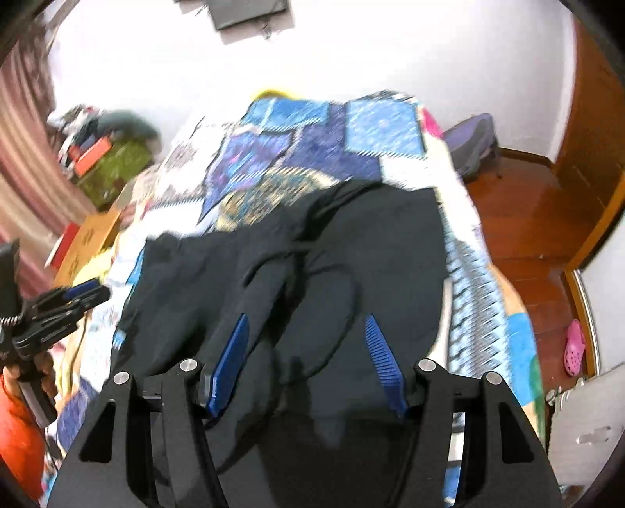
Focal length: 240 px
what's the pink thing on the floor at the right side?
a pink clog-style shoe
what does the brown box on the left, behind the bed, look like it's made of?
cardboard
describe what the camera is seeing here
A gripper with blue-padded fingers is over a crumpled black garment on a bed with a patchwork cover, with a second gripper at the left and a reddish-brown floor off to the right.
Looking at this photo, would you say pixel (481, 103) is nearer to the camera than the garment at (312, 273)? (Y/N)
N
How far is pixel (434, 76) from where the picture was taken?
~0.885 m
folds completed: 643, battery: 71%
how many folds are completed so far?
643 folds have been completed.
